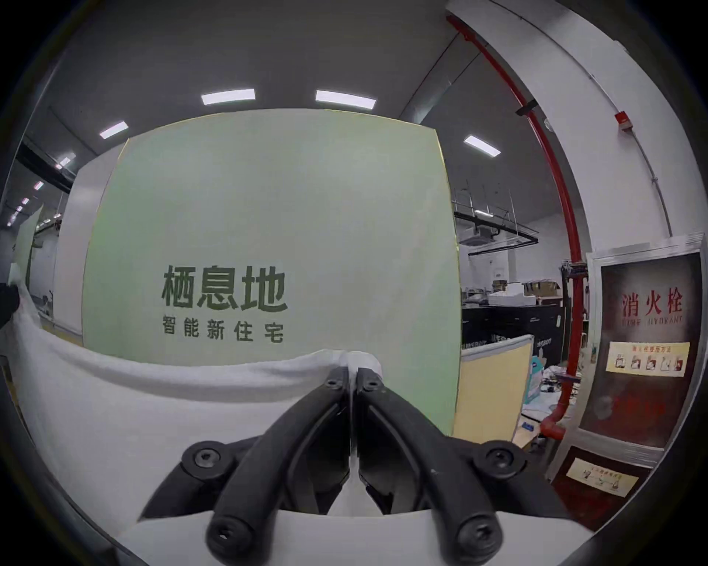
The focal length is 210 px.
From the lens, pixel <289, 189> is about 43.5 centimetres away.
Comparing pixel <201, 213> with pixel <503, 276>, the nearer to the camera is pixel <201, 213>.
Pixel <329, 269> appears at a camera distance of 43.3 centimetres.
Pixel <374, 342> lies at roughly 43.2 centimetres from the camera.
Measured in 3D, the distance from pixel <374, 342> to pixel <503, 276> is 735.1 centimetres.
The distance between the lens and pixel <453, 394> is 45.2 centimetres.
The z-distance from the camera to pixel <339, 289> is 43.2 centimetres.
